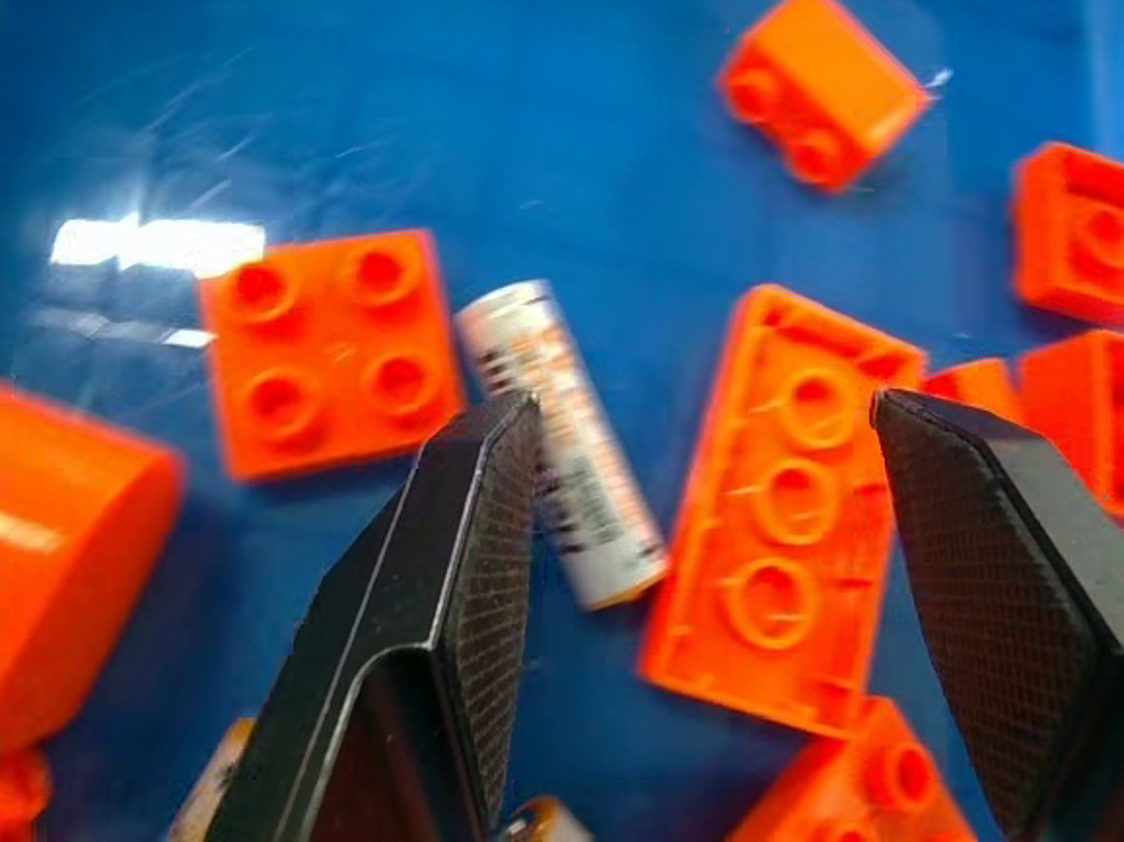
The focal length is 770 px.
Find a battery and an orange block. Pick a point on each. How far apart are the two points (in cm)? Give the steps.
Battery: pixel (520, 347), depth ≈ 11.4 cm
Orange block: pixel (335, 364), depth ≈ 10.6 cm
Offset in the image plane ≈ 2.5 cm
Depth offset = 11.4 - 10.6 = 0.8 cm
Distance = √(offset in the image plane² + depth offset²) = √(2.5² + 0.8²) = 2.6 cm
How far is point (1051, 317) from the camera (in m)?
0.153
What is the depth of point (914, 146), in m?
0.157
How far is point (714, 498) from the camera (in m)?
0.115
